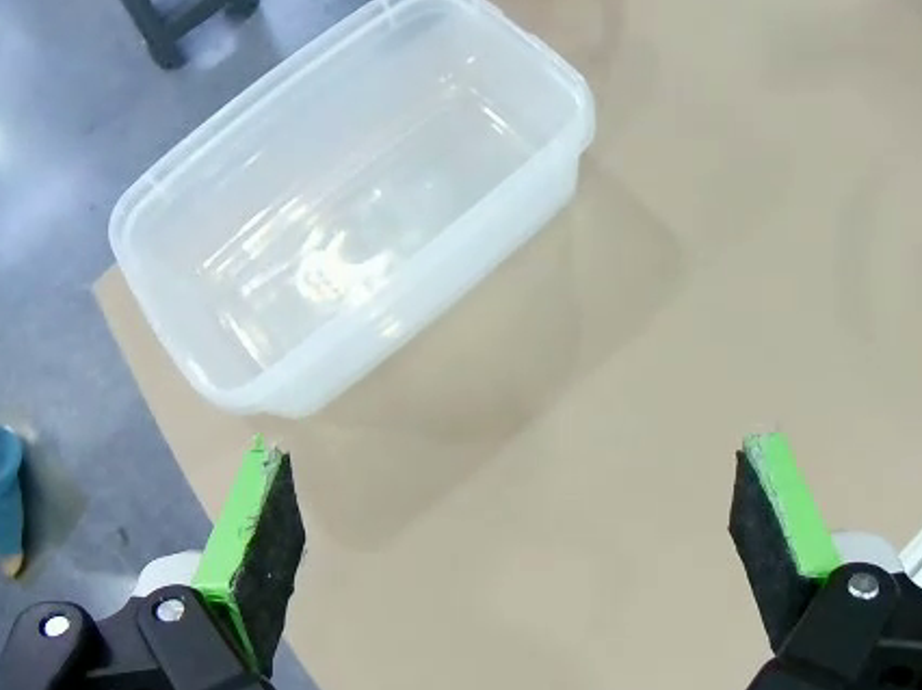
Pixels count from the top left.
<question>Depth reading at the bin? (in mm) Format: JSON</question>
<answer>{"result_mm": 638}</answer>
<question>Hey, how wide's the bin? (in mm) Format: JSON</question>
<answer>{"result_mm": 227}</answer>
<question>how big is the bin lengthwise
(in mm) Format: JSON</question>
<answer>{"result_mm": 333}</answer>
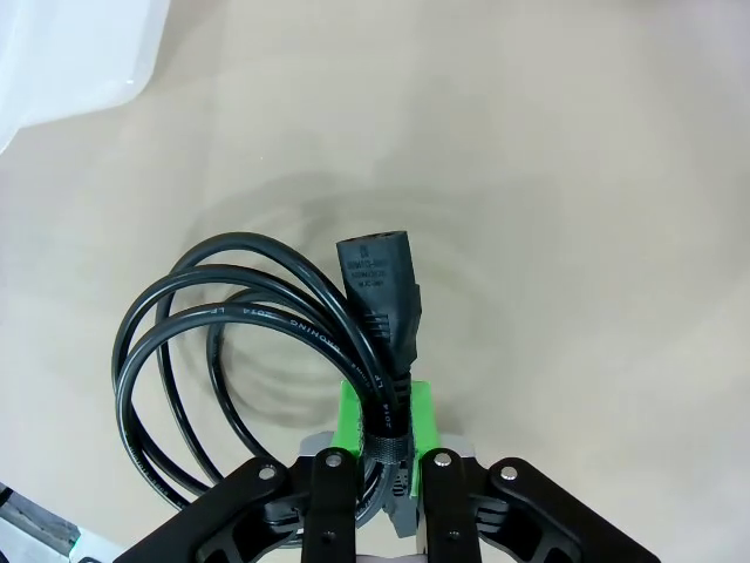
<question>Depth reading at the plug? (in mm) Format: JSON</question>
<answer>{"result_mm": 126}</answer>
<question>Hey, how wide's the plug? (in mm) Format: JSON</question>
<answer>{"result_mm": 18}</answer>
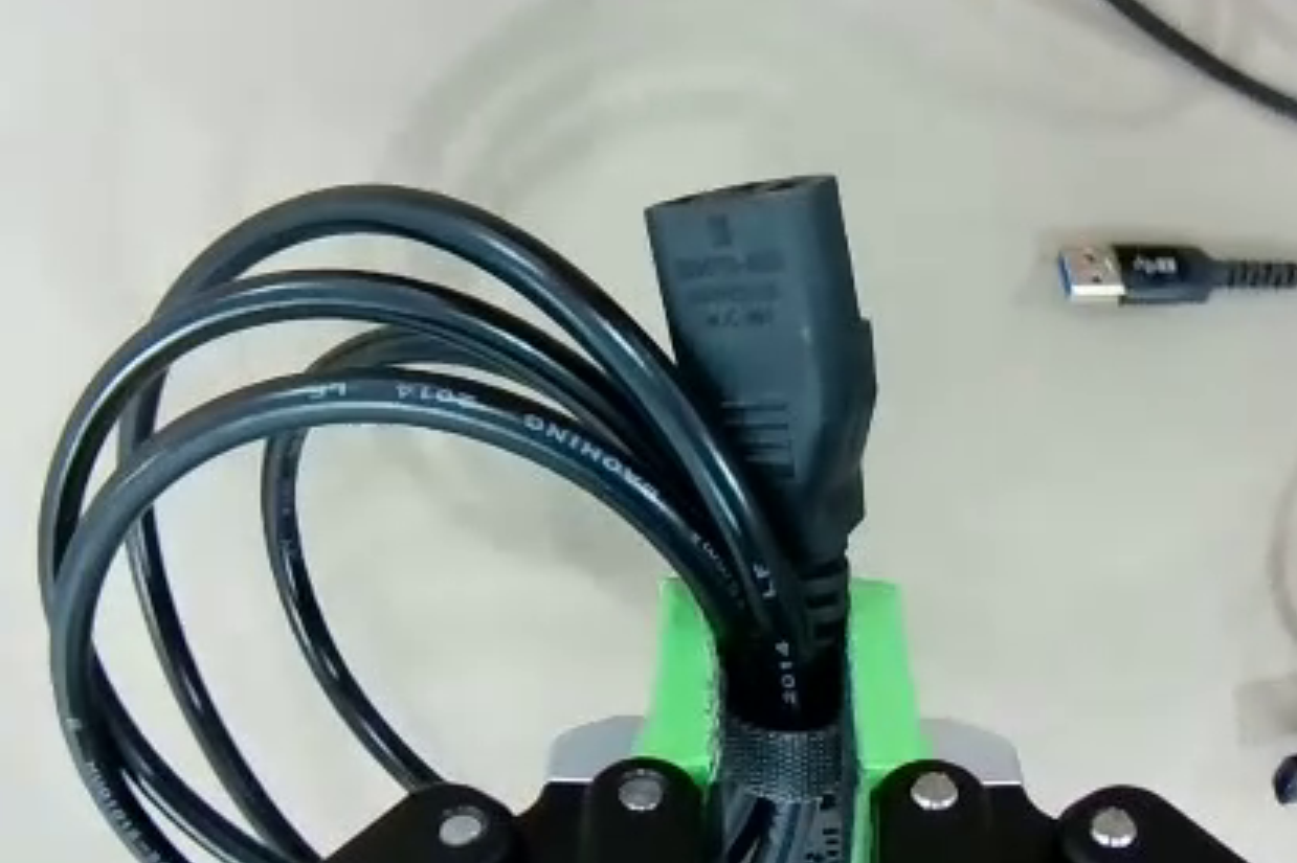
<question>Depth reading at the black plug? (in mm) Format: JSON</question>
<answer>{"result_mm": 126}</answer>
<question>Hey, how wide's the black plug? (in mm) Format: JSON</question>
<answer>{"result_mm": 19}</answer>
